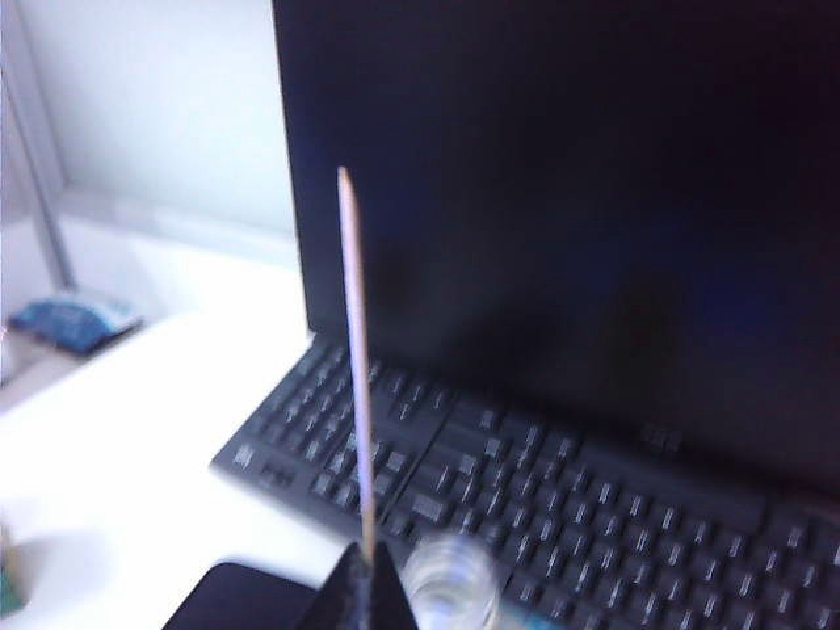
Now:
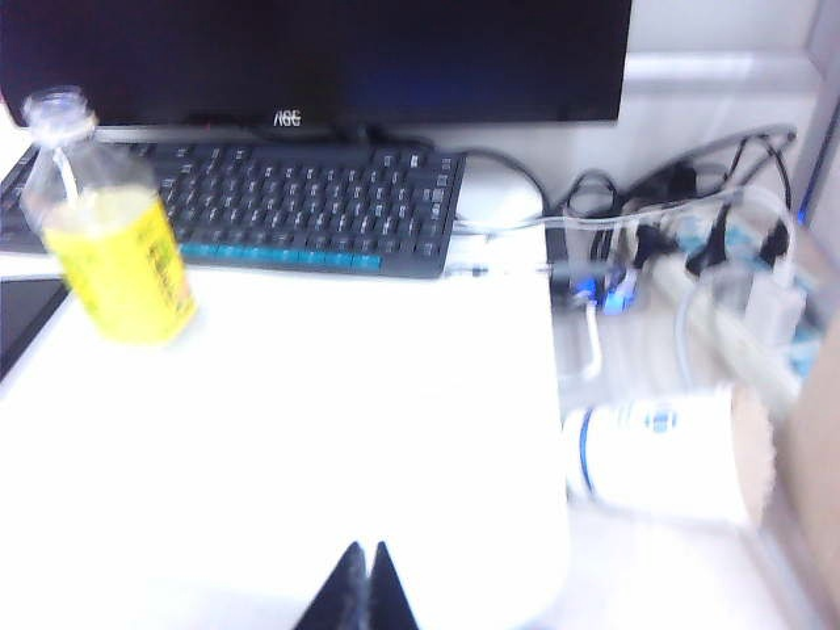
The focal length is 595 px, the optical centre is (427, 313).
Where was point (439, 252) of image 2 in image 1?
out of view
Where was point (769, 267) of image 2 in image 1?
out of view
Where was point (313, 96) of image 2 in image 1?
[708, 430]
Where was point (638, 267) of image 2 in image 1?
out of view
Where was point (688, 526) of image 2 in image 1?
out of view
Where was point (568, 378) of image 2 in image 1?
out of view
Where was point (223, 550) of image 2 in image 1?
out of view
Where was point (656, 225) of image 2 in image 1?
out of view
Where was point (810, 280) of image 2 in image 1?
out of view
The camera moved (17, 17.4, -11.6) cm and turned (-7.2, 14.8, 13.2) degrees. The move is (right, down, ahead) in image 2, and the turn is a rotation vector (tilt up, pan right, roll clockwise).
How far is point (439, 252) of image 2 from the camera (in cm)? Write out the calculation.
Match in image 1: out of view, so can't triangulate
Depth by eye ≈ 45.7 cm
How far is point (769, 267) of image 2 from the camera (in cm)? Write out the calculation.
Match in image 1: out of view, so can't triangulate
Depth by eye ≈ 45.4 cm
